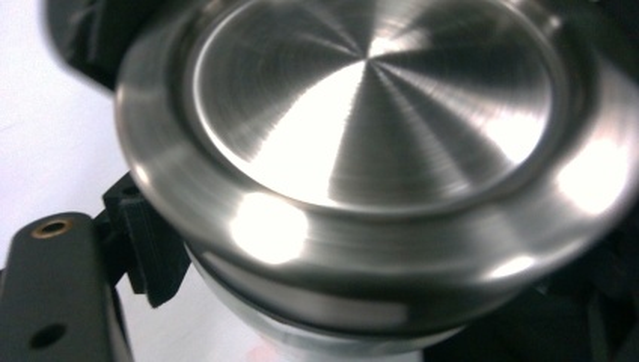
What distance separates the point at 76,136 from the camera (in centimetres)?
29.9

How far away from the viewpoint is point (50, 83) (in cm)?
33.5

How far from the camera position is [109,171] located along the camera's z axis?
28.1cm

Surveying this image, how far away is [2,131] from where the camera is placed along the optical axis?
29.3cm

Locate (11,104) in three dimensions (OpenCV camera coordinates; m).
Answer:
(-0.297, -0.074, 0.313)

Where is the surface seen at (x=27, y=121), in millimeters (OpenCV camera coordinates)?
(-272, -56, 303)

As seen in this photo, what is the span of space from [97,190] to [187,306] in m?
0.129

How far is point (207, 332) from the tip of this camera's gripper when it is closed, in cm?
17.4

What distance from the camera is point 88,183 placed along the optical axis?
0.894 ft

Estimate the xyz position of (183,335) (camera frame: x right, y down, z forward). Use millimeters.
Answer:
(-91, 103, 216)

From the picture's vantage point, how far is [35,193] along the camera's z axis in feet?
0.859

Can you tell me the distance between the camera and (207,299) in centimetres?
23.1

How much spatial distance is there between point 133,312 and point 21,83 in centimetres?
28.1

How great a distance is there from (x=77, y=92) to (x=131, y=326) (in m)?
0.252

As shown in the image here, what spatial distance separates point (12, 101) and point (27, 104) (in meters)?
0.014

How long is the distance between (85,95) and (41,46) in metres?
0.107

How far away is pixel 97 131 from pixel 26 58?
0.150 meters

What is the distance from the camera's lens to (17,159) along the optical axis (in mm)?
278

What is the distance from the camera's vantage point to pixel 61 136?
0.297 m
